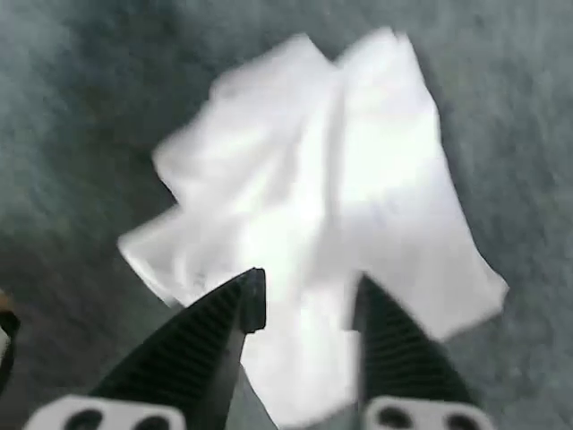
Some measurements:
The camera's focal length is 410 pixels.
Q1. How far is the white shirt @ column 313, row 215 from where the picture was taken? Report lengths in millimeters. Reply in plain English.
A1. The range from the camera to the white shirt @ column 313, row 215 is 220 millimeters.

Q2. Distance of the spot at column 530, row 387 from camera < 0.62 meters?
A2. Yes.

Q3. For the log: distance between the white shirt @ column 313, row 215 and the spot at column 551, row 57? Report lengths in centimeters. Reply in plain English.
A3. The Euclidean distance from the white shirt @ column 313, row 215 to the spot at column 551, row 57 measures 14.5 centimeters.

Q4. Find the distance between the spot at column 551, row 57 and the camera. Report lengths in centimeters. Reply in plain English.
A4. The spot at column 551, row 57 sits 20.7 centimeters from the camera.

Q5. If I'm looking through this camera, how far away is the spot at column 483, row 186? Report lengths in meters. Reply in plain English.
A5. From where the picture was taken, the spot at column 483, row 186 is about 0.224 meters away.

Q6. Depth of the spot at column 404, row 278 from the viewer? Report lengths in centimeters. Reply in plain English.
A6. The spot at column 404, row 278 has a depth from the camera of 23.5 centimeters.

